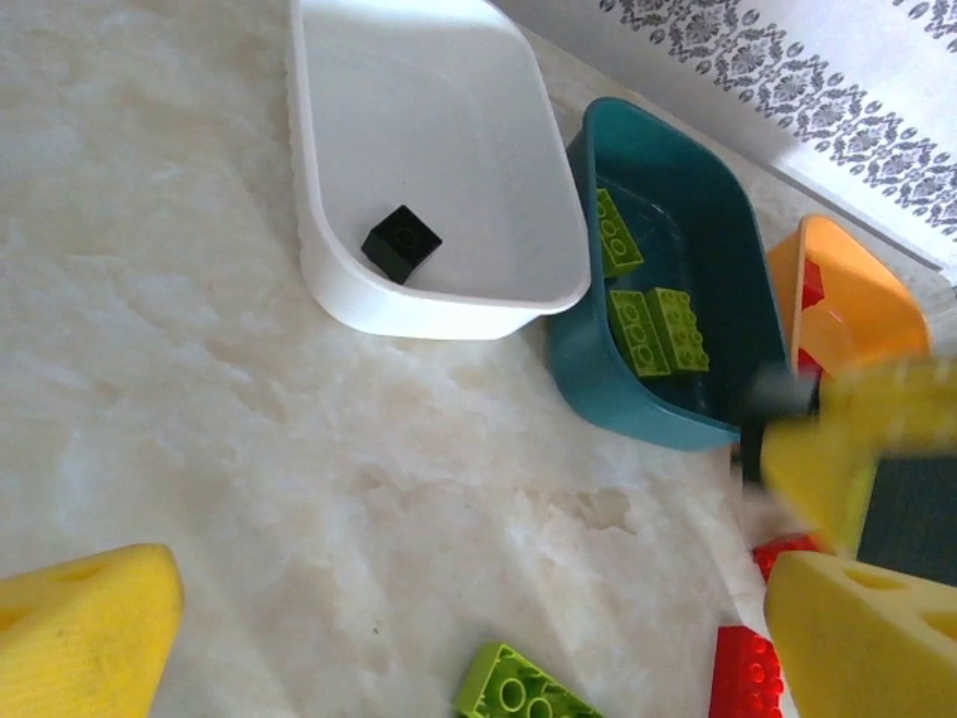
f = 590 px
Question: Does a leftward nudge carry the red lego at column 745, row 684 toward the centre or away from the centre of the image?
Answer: toward the centre

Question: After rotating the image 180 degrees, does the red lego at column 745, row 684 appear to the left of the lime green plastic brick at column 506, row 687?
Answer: yes

